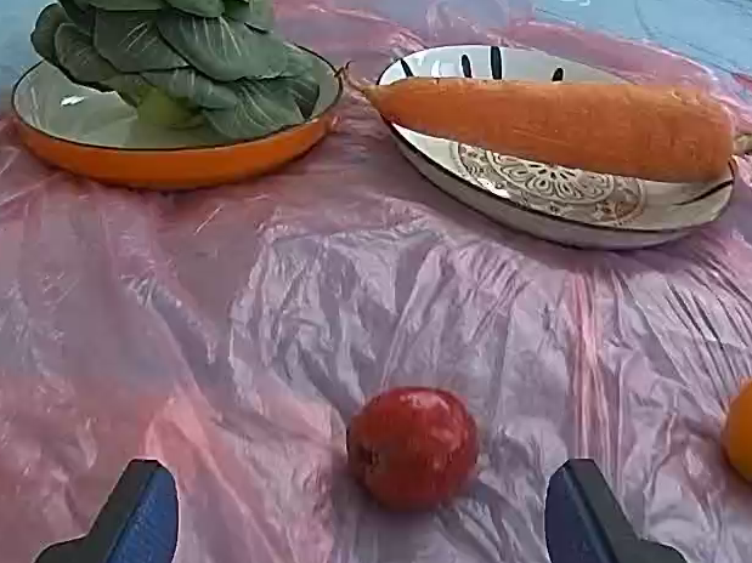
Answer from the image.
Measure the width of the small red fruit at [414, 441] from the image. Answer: roughly 1.4 inches
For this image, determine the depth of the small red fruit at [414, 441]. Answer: roughly 7.5 inches
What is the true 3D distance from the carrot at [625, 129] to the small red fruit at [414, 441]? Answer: roughly 8.4 inches
